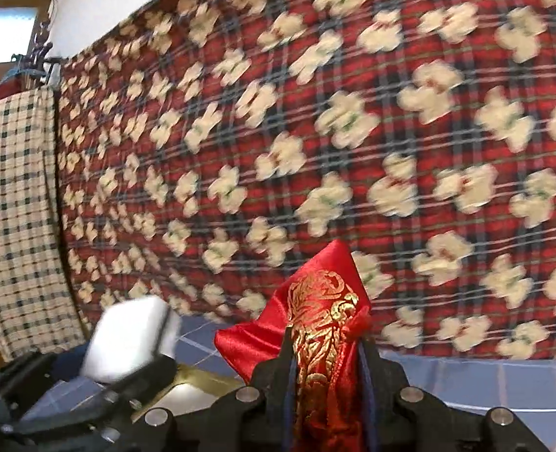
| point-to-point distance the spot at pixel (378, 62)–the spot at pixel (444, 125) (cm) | 11.0 |
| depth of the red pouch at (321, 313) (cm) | 10.3 |
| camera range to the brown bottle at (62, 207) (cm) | can't see any brown bottle |
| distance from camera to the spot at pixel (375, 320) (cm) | 39.8 |
